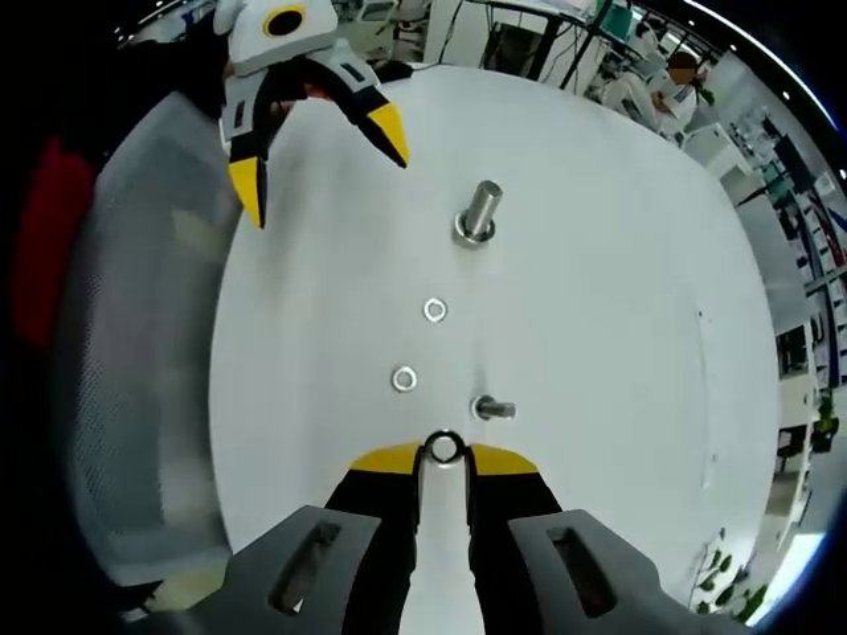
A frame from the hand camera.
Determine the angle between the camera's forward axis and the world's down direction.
Approximately 17°

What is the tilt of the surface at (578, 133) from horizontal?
Approximately 0°

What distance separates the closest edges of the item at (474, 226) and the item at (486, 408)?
Approximately 12.1 cm

